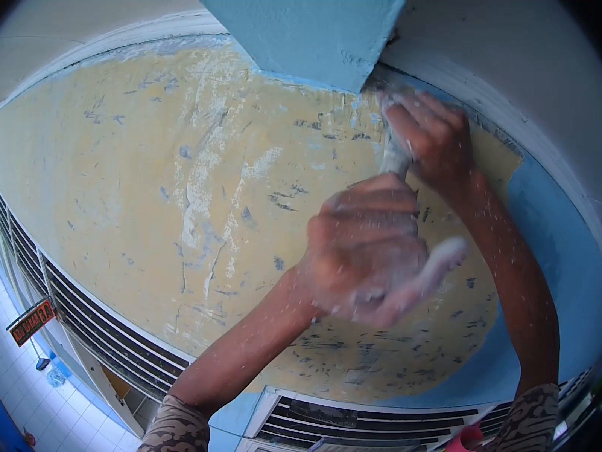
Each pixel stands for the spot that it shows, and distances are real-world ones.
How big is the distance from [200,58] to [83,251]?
1.696 feet

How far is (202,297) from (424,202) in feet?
1.234

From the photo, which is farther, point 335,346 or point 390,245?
point 335,346

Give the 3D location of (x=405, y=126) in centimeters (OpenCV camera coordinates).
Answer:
(9.1, -8.7, 17.3)

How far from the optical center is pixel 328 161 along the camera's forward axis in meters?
0.275

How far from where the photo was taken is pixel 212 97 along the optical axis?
0.262m

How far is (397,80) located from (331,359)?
45.1 cm

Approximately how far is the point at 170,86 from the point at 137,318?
0.491 metres

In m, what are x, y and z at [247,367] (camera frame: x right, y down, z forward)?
(-0.052, 0.141, 0.197)

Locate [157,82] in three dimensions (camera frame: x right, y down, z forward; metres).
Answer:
(-0.219, -0.228, 0.258)

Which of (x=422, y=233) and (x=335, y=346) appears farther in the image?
(x=335, y=346)

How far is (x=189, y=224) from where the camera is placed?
320mm

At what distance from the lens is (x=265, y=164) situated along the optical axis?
0.934 feet

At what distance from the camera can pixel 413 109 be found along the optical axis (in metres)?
0.174

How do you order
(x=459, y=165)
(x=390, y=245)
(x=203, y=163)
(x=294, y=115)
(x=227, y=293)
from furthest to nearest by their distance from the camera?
(x=227, y=293)
(x=203, y=163)
(x=294, y=115)
(x=459, y=165)
(x=390, y=245)

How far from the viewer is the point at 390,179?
143mm

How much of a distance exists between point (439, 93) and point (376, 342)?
394mm

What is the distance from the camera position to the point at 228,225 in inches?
12.38

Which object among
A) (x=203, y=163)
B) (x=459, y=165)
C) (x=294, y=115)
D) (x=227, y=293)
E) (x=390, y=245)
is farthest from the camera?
(x=227, y=293)

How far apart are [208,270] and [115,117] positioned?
33.2 centimetres

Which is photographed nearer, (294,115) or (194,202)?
(294,115)

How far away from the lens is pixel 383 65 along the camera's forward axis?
0.739 feet

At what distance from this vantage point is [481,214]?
0.184 m
